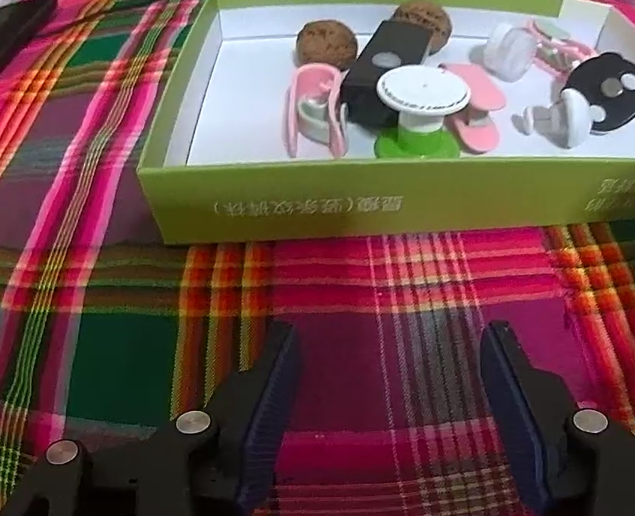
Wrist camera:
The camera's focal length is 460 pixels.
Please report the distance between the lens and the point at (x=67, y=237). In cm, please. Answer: I'd estimate 16.2 centimetres.
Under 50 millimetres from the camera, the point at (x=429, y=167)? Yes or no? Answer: No.
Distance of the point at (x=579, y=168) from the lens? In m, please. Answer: The camera is 0.129 metres from the point at (x=579, y=168).
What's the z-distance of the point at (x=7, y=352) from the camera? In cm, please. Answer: 13.4 centimetres or so.
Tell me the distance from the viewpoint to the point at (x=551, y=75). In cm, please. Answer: About 21.5 centimetres from the camera.
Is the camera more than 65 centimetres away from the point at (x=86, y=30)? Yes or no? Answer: No.
